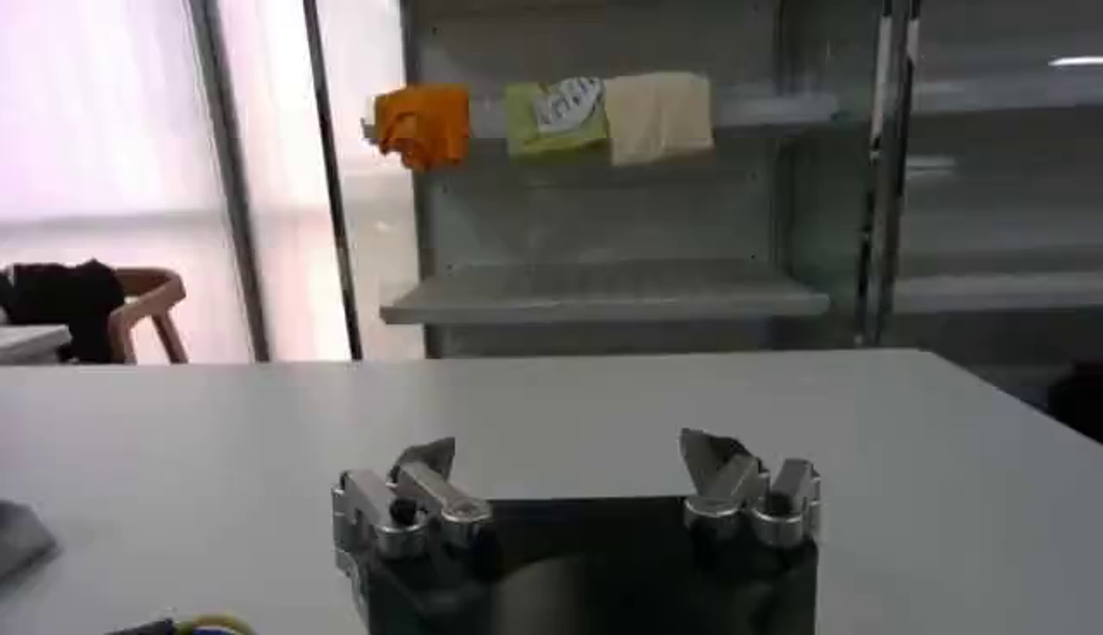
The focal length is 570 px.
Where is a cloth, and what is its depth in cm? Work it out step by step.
Location: (657, 102)
Edges: (608, 122), (711, 111)
Apparent span = √((711 - 608)² + (122 - 111)²) = 104 px
Actual span ≈ 19.1 cm
Distance from the camera = focal length × actual span / apparent span = 570 × 19.1 / 104 = 104.7 cm
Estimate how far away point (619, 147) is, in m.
1.063
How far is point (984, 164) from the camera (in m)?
1.347
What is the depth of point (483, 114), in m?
1.117
